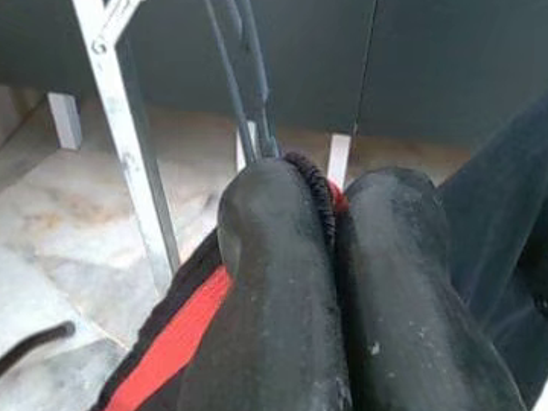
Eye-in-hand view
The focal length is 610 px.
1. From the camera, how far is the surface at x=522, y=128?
Roughly 221 millimetres
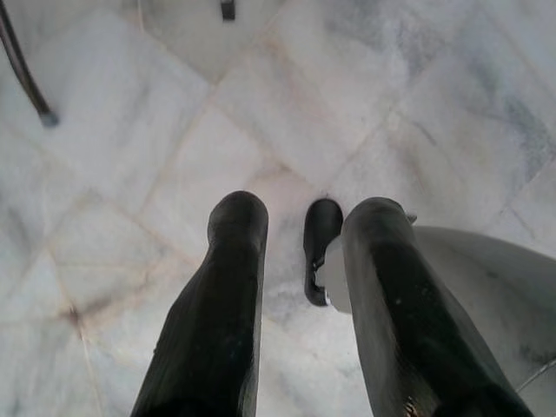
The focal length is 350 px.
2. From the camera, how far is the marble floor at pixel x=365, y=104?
Roughly 589 millimetres
